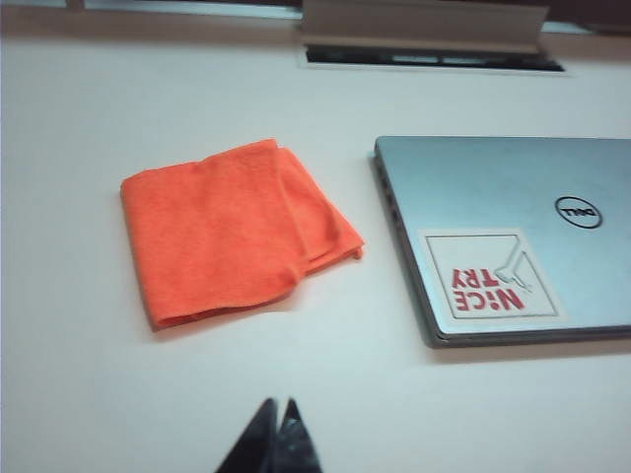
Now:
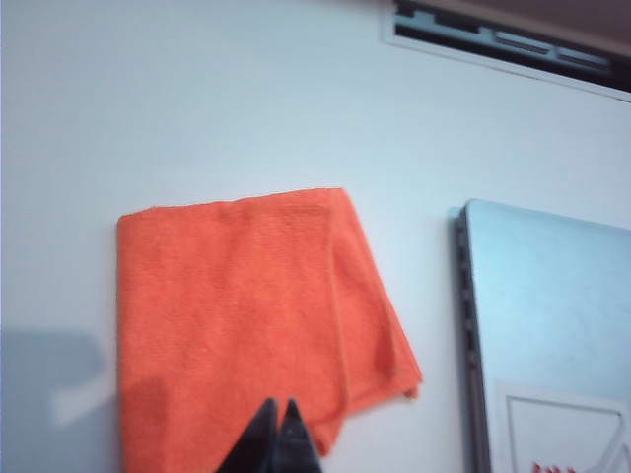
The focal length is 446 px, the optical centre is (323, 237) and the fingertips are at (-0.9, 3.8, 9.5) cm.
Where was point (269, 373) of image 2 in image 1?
[248, 251]
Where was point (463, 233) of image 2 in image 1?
[378, 158]
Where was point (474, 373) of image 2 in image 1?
[402, 232]
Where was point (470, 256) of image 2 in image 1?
[386, 169]
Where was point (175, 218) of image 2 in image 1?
[161, 174]
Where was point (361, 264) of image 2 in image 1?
[304, 183]
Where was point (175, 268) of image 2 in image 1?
[167, 203]
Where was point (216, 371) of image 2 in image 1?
[208, 255]
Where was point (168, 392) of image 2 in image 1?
[174, 270]
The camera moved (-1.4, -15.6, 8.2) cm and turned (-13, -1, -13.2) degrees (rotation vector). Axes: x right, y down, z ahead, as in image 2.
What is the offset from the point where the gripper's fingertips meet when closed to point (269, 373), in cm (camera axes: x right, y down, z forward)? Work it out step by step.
Same point in image 1: (248, 251)
Lens distortion: small
With the camera's turn undone = (248, 251) rotated by (13, 1, 13.2) degrees = (265, 133)
Disparity in y = 133 - 373 = -240 px
Pixels from centre = 133 - 237 = -104 px
Depth = (focal length * move down - pixels from centre * move ahead) / disparity = (446 * (-15.6) - (-104) * 8.2) / (-240) = (-6957.6 - (-852.8)) / (-240) = -6104.8 / (-240) = 25.4 cm
Right of the camera = (x - centre x) * depth / focal length = (269 - 323) * 25.4 / 446 = -3.1 cm
Down from the camera = (y - centre y) * depth / focal length = (373 - 237) * 25.4 / 446 = 7.7 cm
From the fingertips = (right, down, depth) - fingertips = (-3.1, 7.7, 25.4) - (-0.9, 3.8, 9.5) = (-2.2, 3.9, 15.9) cm
Between the fingers? no
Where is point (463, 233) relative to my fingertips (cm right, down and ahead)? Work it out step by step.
Same point in image 1: (378, 158)
Lens distortion: small
With the camera's turn undone = (378, 158) rotated by (13, 1, 13.2) degrees = (420, 65)
Disparity in y = 65 - 233 = -168 px
Pixels from centre = 65 - 237 = -172 px
Depth = (focal length * move down - pixels from centre * move ahead) / disparity = (446 * (-15.6) - (-172) * 8.2) / (-168) = (-6957.6 - (-1410.4)) / (-168) = -5547.2 / (-168) = 33.0 cm
Right of the camera = (x - centre x) * depth / focal length = (463 - 323) * 33.0 / 446 = 10.4 cm
Down from the camera = (y - centre y) * depth / focal length = (233 - 237) * 33.0 / 446 = -0.3 cm
From the fingertips = (right, down, depth) - fingertips = (10.4, -0.3, 33.0) - (-0.9, 3.8, 9.5) = (11.3, -4.1, 23.5) cm
Between the fingers? no
